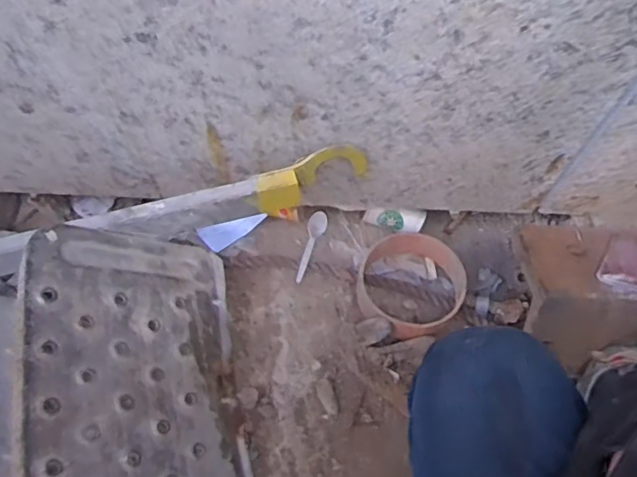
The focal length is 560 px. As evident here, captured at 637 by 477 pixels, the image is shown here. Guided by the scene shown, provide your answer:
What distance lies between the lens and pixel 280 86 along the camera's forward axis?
620mm

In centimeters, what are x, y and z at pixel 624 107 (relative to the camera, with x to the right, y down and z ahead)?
(34.4, -14.8, 64.0)

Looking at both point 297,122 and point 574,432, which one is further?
point 297,122

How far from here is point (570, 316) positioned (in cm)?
73.1

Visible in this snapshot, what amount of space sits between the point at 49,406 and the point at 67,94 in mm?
347

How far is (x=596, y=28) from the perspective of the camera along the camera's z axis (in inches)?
20.91

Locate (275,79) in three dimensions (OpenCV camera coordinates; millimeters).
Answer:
(-47, -172, 611)

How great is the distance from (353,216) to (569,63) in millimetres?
467

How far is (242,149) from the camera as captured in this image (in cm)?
74.1

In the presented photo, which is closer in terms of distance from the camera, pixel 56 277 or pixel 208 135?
pixel 56 277

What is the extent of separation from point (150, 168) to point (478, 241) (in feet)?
1.781

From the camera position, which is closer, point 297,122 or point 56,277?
point 56,277

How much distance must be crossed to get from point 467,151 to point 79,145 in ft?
1.661

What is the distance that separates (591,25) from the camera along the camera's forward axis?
1.740 feet

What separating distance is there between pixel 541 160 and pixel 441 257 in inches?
9.19

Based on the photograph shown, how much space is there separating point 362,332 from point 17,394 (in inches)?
17.94

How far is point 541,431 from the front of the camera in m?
0.388

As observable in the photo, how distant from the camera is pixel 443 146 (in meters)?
0.711

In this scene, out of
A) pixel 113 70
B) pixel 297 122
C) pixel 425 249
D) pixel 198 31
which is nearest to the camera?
pixel 198 31

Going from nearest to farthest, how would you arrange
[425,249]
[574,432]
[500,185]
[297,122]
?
[574,432]
[297,122]
[500,185]
[425,249]

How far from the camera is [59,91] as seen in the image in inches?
25.33

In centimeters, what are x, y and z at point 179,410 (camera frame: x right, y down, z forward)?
(-16.0, 19.9, 64.6)

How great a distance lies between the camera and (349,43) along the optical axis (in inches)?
22.08
